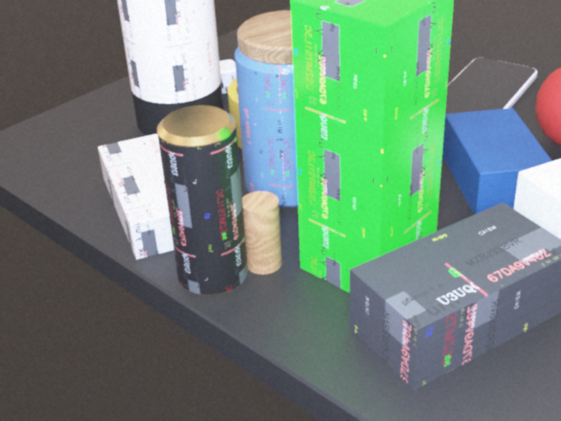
How far away from the viewer does the cylinder located at (262,231) sit? Round it.
Answer:
25 inches
Determine whether the phone located at (487,86) is positioned farther from the camera than pixel (436,175).
Answer:
Yes
Roughly how far is the box located at (489,154) from the phone located at (487,86) in the actual scene? Round it.
Answer:
8 inches
i need the depth for pixel (219,188)
Round it.
Answer:
23 inches
